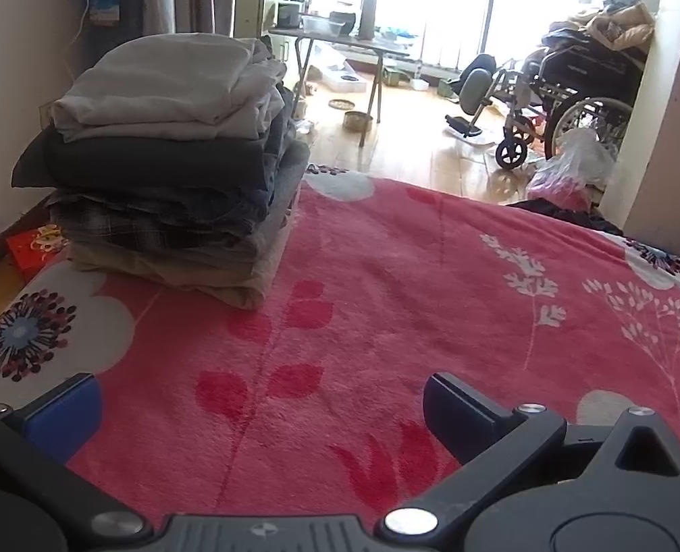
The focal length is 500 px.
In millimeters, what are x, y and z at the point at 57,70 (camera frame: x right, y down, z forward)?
(-807, -603, 1204)

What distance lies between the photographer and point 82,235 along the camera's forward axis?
1.566 feet

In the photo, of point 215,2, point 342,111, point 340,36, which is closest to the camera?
point 215,2

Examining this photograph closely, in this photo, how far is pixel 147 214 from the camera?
17.77 inches

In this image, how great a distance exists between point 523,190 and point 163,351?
1952mm

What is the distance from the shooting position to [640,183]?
152.0cm

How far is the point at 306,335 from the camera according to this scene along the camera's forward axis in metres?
0.486

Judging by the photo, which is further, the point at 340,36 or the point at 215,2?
the point at 340,36

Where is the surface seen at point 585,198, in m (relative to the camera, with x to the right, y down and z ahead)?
(0.947, -0.280, 1.737)

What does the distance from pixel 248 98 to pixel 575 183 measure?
166.2 centimetres

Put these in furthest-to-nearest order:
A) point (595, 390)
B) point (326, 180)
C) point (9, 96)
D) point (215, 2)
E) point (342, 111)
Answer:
point (342, 111), point (215, 2), point (9, 96), point (326, 180), point (595, 390)

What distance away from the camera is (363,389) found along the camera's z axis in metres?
0.444

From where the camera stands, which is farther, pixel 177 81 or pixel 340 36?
pixel 340 36

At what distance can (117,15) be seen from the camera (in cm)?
118.5

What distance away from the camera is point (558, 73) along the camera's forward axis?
1.845 m

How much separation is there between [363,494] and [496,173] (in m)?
2.037

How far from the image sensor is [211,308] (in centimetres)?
48.6

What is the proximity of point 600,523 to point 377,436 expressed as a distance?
36.3 cm

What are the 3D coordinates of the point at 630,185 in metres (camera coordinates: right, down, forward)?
(1.073, -0.312, 1.590)

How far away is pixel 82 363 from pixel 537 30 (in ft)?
10.650

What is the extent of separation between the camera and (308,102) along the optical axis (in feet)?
8.169

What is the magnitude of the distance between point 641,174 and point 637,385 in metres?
1.341

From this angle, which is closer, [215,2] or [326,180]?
[326,180]
